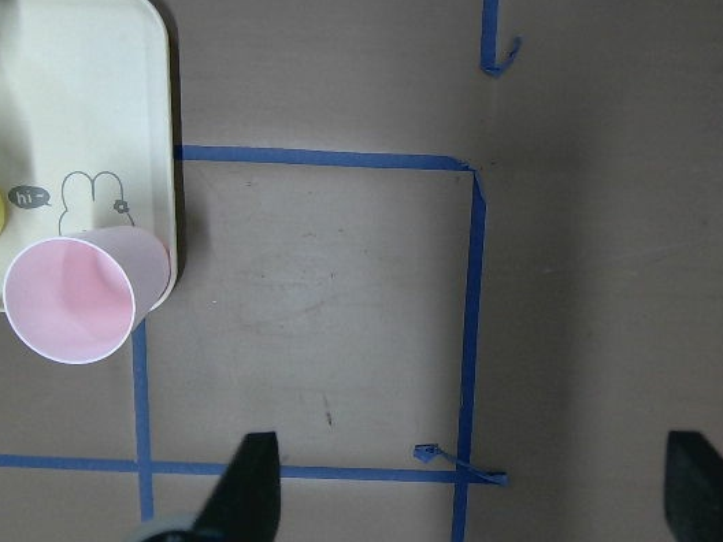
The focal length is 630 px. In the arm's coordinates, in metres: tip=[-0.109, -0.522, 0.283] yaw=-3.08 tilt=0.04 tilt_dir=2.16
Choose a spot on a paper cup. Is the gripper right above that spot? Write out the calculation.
Paper cup: at (77, 292)
Where the gripper would land: (442, 238)
Gap right in the picture ≈ -0.245 m
Gap up in the picture ≈ -0.027 m
Picture right, in the arm's axes = (cos(yaw), sin(yaw)) = (cos(-3.08), sin(-3.08)) = (-0.998, -0.062)
Picture up, in the arm's axes = (-sin(yaw), cos(yaw)) = (0.062, -0.998)
Move = gap right * picture right + gap up * picture up = -0.245 * (-0.998, -0.062) + (-0.027) * (0.062, -0.998) = (0.243, 0.042) m
New position = tip + move = (-0.109, -0.522) + (0.243, 0.042) = (0.134, -0.480) m
Length of the move = sqrt(0.243^2 + 0.042^2) = 0.247 m
Lined up (within 0.02 m)? 0.247 >= 0.02, so no
